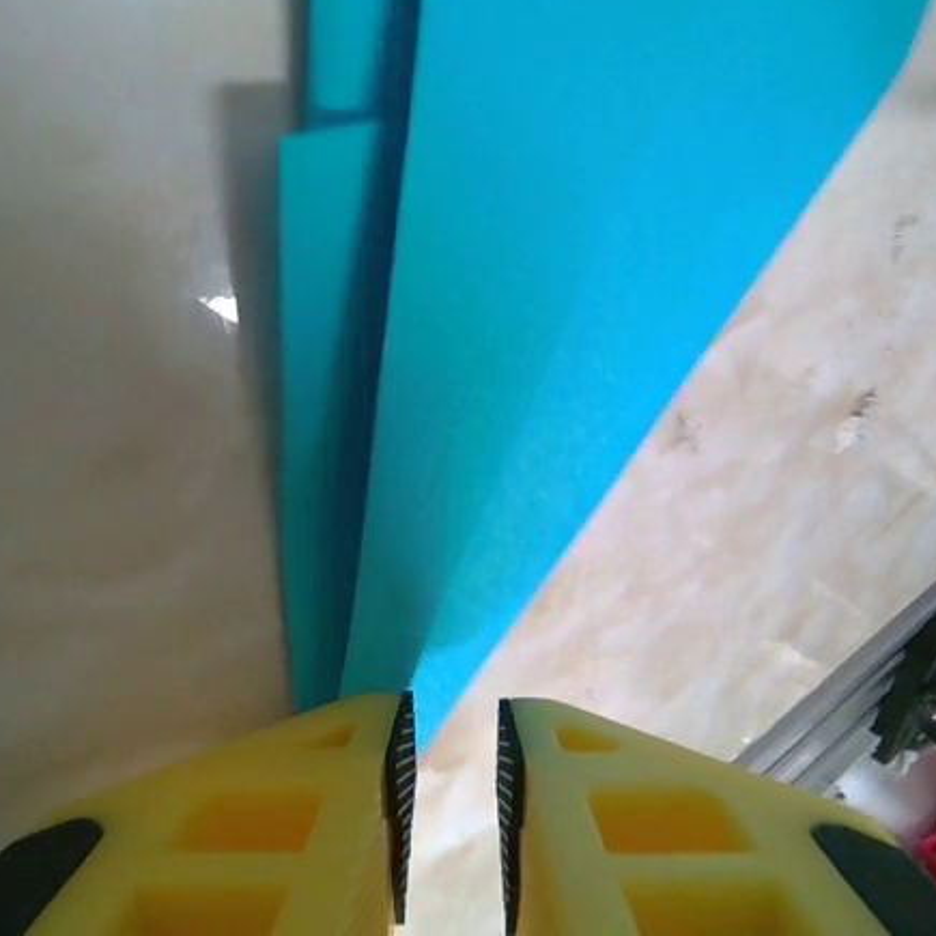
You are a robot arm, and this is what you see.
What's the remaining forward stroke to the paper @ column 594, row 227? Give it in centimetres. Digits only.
2.0
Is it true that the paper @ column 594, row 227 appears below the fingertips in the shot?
no
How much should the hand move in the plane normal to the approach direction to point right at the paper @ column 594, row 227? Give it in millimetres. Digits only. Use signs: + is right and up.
(+14, +52)
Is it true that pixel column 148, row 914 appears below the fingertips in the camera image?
yes
